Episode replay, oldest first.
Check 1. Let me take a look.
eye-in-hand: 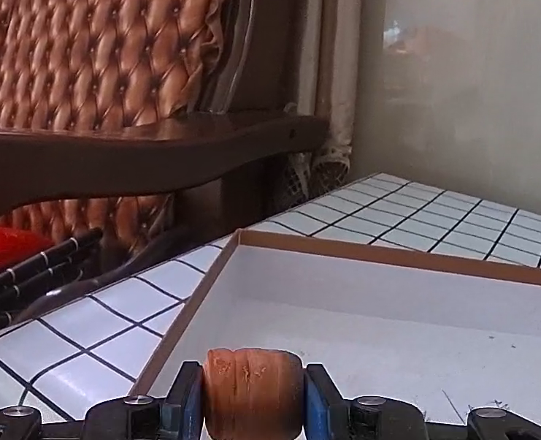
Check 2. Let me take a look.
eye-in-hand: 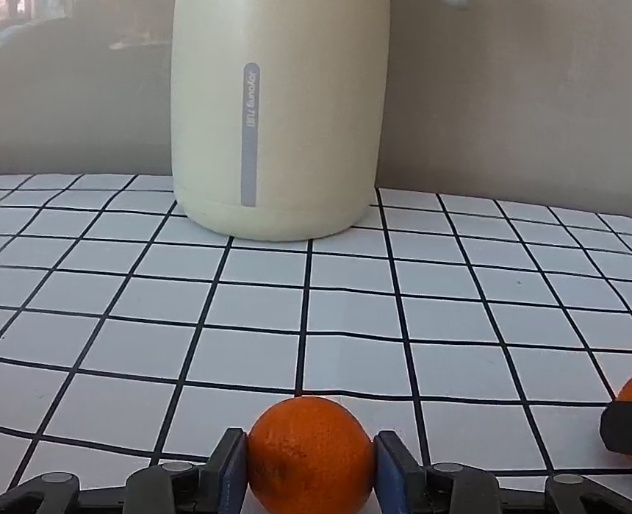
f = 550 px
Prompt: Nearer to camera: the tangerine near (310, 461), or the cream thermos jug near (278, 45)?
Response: The tangerine

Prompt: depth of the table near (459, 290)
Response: About 28.7 centimeters

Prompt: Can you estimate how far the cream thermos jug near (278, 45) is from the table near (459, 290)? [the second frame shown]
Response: About 15.9 centimeters

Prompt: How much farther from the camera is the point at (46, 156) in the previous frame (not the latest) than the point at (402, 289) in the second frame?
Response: 6.4 centimeters

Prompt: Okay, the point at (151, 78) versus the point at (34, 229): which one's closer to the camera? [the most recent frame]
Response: The point at (34, 229)

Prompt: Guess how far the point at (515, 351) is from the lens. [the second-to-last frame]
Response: About 29.6 centimeters

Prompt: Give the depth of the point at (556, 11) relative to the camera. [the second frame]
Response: About 37.5 centimeters

